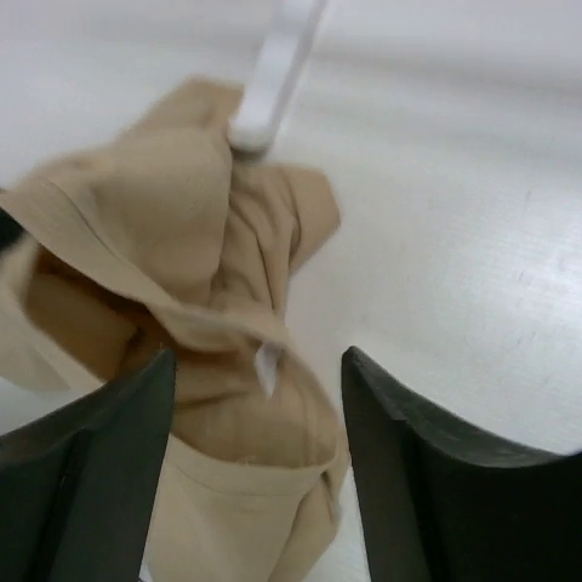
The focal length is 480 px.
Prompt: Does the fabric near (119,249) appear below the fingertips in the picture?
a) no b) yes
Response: a)

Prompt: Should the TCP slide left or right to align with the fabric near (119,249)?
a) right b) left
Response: b)

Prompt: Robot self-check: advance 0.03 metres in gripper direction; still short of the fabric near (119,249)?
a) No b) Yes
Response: b)

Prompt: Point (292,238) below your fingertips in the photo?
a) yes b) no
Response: b)

